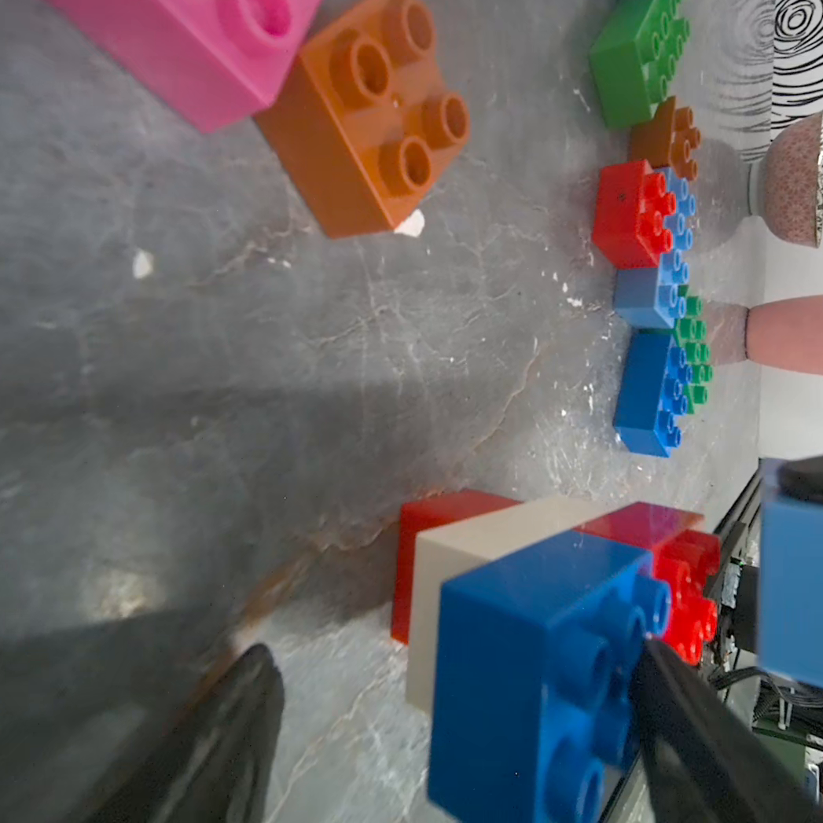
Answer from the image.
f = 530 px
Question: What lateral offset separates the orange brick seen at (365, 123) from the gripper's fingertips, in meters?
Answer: 0.015 meters left

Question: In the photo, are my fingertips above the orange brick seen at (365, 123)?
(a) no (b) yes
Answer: a

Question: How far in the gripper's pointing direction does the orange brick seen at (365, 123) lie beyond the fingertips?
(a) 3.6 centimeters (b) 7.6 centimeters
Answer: a

